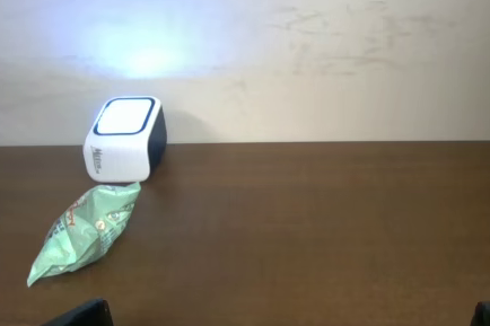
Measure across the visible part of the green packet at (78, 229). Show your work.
Physical span ≈ 5.4 cm
Endpoints: (63, 214), (103, 254)
Apparent span = √((103 - 63)² + (254 - 214)²) = 57 px
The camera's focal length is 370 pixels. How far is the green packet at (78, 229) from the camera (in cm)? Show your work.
Depth = focal length × physical span / apparent span = 370 × 5.4 / 57 = 35.1 cm
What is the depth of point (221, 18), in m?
0.54
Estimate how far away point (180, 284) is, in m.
0.34
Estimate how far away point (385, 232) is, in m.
0.41
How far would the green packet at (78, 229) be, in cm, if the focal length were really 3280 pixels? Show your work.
Depth = focal length × physical span / apparent span = 3280 × 5.4 / 57 = 310.7 cm
